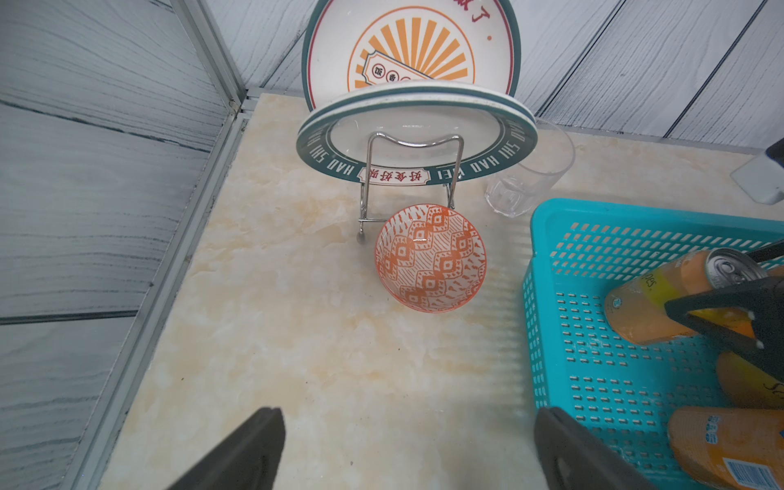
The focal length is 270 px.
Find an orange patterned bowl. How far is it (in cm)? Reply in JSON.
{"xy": [431, 259], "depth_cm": 32.7}
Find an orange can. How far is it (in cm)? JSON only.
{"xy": [703, 271], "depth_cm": 22.4}
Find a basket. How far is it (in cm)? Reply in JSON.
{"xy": [616, 383], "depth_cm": 29.7}
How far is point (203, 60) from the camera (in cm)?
38.5
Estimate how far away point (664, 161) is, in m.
0.43
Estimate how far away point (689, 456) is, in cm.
25.2
